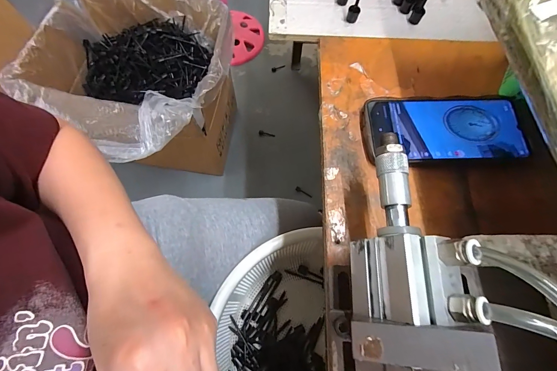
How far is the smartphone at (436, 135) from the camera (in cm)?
30.3
